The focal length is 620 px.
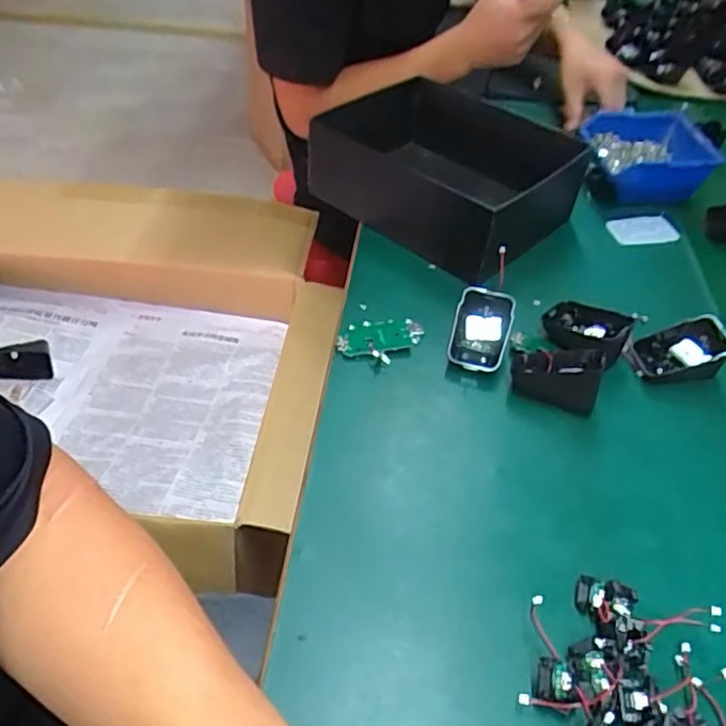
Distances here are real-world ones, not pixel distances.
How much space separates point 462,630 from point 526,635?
38 millimetres

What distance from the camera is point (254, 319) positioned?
0.819 m

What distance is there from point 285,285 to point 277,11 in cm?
29.7

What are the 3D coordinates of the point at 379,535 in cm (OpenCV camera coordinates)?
(1.1, 11.4, 41.1)

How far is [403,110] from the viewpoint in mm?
674

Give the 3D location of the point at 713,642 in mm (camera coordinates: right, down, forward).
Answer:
(199, 158, 353)

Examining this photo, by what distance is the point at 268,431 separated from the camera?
0.643 metres

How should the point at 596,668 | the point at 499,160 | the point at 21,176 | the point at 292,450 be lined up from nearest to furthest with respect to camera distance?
the point at 596,668
the point at 292,450
the point at 499,160
the point at 21,176

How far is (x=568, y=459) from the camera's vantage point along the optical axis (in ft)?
1.492

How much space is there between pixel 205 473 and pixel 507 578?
1.282 ft

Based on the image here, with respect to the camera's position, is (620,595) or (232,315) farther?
(232,315)

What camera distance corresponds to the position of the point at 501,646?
0.367m

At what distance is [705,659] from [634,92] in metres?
0.720

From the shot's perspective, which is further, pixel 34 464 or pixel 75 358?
pixel 75 358

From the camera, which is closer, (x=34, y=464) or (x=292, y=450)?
(x=34, y=464)

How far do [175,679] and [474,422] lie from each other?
0.888 feet

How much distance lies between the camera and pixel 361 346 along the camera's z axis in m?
0.519

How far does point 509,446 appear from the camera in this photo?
18.06 inches

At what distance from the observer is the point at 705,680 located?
35.0cm

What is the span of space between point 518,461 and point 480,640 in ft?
0.428

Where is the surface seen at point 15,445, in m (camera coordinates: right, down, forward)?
(-0.188, 0.045, 0.338)

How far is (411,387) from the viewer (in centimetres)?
50.2

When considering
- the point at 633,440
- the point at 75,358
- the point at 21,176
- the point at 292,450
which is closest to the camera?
the point at 633,440
